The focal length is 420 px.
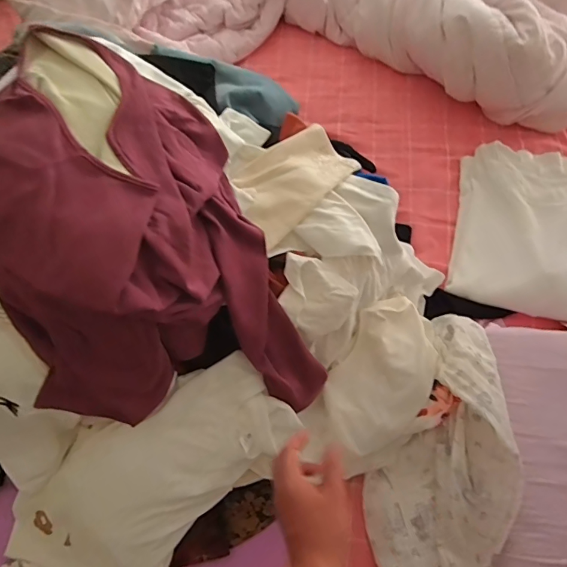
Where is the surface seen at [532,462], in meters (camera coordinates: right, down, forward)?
(0.351, 0.253, 0.596)

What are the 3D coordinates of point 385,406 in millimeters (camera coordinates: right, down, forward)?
(158, 191, 649)

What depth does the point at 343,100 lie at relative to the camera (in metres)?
0.96

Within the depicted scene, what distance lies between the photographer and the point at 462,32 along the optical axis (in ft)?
2.66

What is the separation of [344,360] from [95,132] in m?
0.46

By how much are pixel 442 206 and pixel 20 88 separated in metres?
0.73

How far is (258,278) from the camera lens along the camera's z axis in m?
0.56

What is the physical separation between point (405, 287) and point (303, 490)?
1.343ft

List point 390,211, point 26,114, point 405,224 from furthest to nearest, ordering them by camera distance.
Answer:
1. point 405,224
2. point 390,211
3. point 26,114

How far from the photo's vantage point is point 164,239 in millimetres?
457

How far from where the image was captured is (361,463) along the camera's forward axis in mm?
677

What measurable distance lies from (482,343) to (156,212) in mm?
516

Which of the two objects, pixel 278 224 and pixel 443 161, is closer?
pixel 278 224

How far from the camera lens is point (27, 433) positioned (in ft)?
1.93

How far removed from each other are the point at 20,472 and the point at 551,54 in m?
1.14

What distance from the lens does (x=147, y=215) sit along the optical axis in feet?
1.51

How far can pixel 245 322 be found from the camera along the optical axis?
55.4cm

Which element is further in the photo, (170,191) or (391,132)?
(391,132)

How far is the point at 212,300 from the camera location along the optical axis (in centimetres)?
52.0

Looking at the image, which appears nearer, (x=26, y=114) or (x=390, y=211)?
(x=26, y=114)

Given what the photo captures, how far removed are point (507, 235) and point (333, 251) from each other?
1.188 ft

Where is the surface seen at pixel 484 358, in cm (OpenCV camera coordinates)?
(30.0, 11.4, 63.5)

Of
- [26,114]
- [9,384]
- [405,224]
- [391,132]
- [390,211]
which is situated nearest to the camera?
[26,114]
